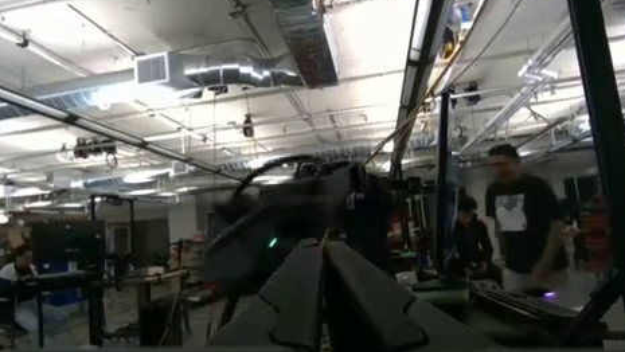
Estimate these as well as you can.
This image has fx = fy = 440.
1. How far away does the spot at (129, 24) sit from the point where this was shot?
Approximately 3436 millimeters.
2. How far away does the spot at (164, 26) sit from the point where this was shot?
Approximately 3506 millimeters.
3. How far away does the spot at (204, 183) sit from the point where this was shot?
Approximately 5666 millimeters.
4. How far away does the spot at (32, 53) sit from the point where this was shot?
Approximately 3613 millimeters.
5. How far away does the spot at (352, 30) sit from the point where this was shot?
Approximately 3641 millimeters.
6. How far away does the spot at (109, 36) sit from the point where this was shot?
Approximately 3524 millimeters.
